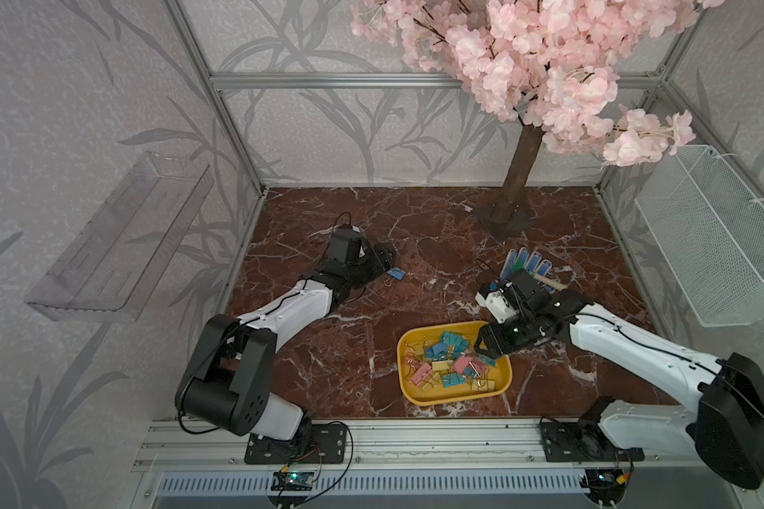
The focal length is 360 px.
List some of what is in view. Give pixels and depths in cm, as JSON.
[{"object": "grey metal tree base plate", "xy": [503, 215], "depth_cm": 109.7}, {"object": "white wire mesh basket", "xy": [741, 272], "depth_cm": 61.1}, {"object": "artificial pink cherry blossom tree", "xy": [526, 23], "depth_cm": 48.1}]
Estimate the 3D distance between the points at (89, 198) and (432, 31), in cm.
66.0
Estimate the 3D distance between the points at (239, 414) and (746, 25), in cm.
112.9
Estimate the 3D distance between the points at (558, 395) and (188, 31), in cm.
120.0
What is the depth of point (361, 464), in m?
0.736
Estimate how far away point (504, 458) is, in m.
0.741
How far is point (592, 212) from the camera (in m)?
1.170
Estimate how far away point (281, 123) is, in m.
1.083
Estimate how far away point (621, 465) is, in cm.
72.6
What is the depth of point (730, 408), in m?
0.404
